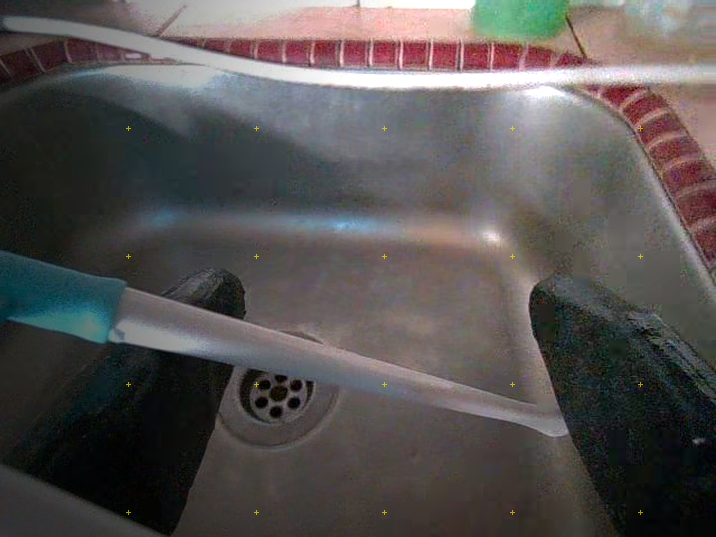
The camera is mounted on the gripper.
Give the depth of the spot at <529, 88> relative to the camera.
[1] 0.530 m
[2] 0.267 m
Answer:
[2] 0.267 m
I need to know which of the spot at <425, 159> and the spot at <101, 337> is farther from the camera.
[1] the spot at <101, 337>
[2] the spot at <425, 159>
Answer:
[2] the spot at <425, 159>
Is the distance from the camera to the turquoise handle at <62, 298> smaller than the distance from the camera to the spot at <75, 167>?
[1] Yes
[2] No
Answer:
[1] Yes
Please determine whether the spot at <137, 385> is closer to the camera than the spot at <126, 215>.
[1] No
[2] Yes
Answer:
[2] Yes
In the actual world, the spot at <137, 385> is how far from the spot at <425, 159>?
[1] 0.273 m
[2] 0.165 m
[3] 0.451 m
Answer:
[1] 0.273 m
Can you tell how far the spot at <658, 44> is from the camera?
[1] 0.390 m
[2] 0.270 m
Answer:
[2] 0.270 m
